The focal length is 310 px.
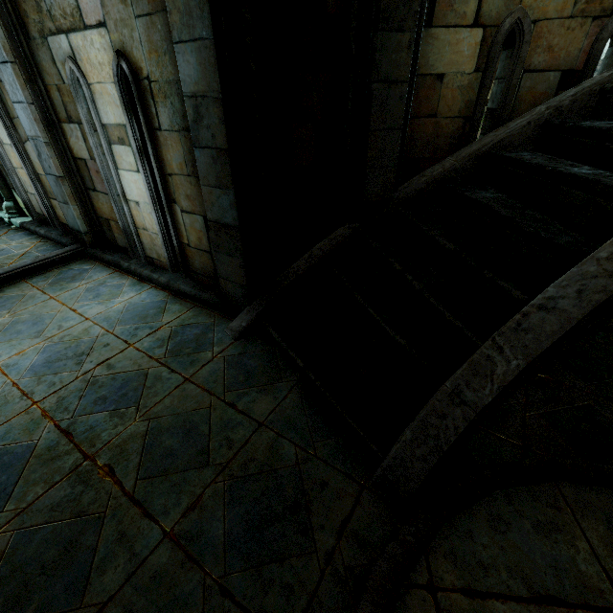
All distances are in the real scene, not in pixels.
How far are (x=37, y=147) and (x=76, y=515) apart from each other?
519 centimetres

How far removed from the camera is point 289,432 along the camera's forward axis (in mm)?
2543

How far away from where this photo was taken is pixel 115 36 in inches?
120

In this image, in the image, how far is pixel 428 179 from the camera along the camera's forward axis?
3352mm

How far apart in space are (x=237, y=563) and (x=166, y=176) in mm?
3789

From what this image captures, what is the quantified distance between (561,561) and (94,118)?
5.95 metres

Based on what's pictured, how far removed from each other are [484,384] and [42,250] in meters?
7.18

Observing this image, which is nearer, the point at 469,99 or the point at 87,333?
the point at 469,99

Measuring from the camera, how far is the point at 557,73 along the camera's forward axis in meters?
3.13

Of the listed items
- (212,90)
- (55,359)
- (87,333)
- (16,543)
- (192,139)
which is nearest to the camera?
(16,543)

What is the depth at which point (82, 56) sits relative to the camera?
3.41 meters

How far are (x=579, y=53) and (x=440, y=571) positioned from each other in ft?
15.2

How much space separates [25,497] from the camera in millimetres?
2145

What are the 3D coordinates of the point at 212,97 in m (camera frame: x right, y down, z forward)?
(-0.78, -1.74, 2.54)

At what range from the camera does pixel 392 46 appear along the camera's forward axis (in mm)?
2664

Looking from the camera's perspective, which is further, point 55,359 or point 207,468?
point 55,359

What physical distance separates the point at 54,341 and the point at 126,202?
207 centimetres

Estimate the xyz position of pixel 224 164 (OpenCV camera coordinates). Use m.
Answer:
(-0.75, -1.31, 2.82)

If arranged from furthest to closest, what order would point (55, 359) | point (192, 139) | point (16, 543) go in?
point (55, 359) > point (192, 139) > point (16, 543)

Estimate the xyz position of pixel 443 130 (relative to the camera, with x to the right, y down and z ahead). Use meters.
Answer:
(1.56, -1.99, 3.47)

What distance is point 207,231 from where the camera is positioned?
12.2ft

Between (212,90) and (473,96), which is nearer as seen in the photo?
(212,90)

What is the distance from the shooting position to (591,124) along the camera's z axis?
8.26 feet
